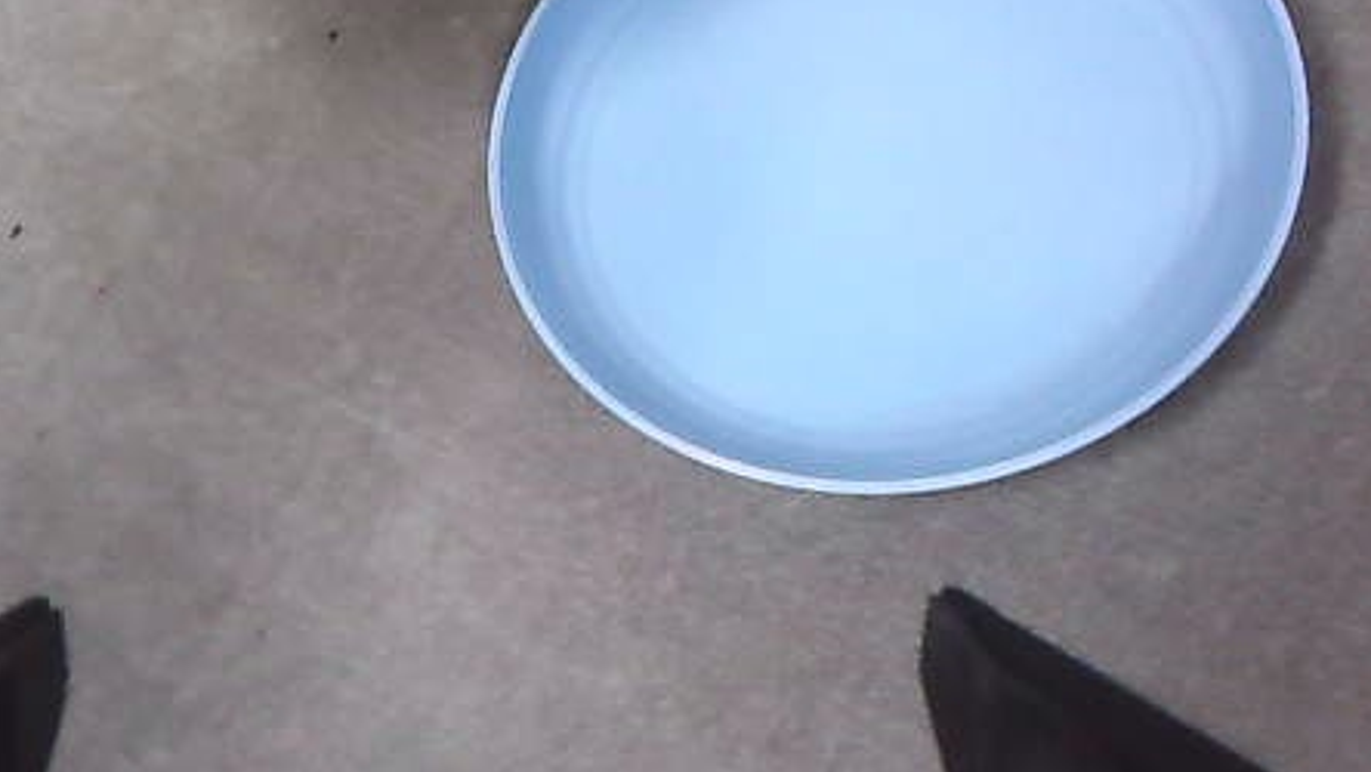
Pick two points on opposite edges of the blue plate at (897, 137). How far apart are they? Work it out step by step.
True span: about 19.7 cm
Opposite edges: (492, 148), (1304, 148)
Apparent span = 1304 - 492 = 812 px
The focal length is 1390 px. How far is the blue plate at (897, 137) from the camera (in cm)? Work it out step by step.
Depth = focal length * true span / apparent span = 1390 * 19.7 / 812 = 33.7 cm
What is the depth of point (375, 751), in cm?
35.2
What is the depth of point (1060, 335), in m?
0.338
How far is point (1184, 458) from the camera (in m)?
0.325
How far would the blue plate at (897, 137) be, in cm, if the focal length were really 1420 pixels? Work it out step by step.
Depth = focal length * true span / apparent span = 1420 * 19.7 / 812 = 34.5 cm
